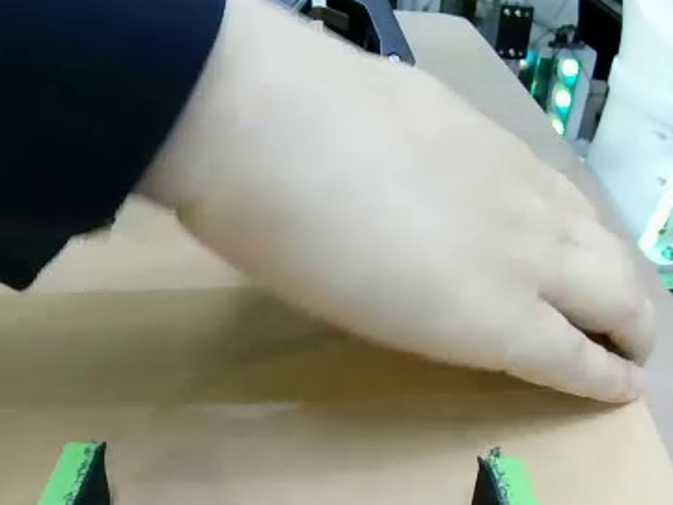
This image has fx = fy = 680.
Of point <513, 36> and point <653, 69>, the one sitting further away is point <513, 36>.
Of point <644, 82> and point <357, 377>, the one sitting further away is point <644, 82>.
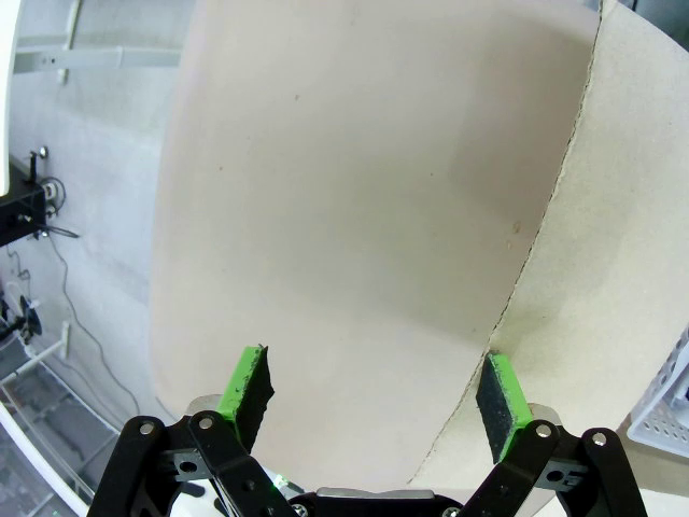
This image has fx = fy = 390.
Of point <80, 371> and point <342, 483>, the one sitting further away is point <80, 371>.
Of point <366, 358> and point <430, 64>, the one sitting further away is point <366, 358>.
